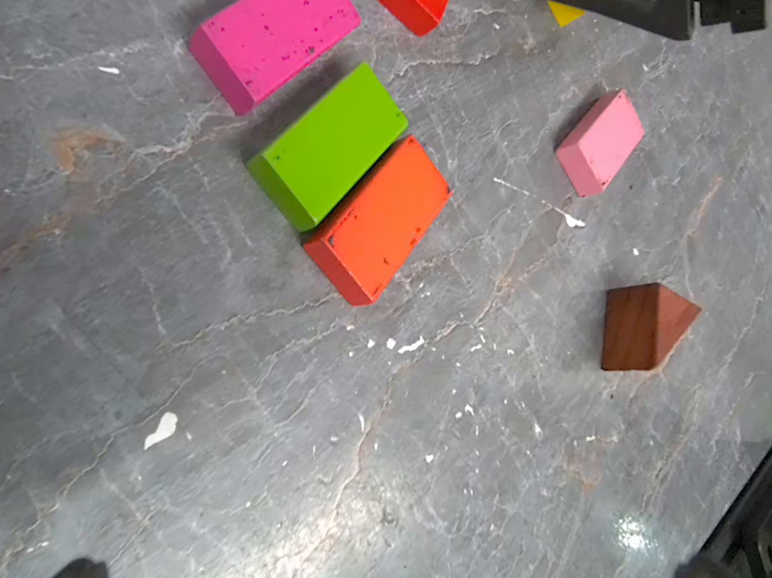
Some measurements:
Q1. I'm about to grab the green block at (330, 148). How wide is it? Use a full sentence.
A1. The real width of the green block at (330, 148) is roughly 1.1 inches.

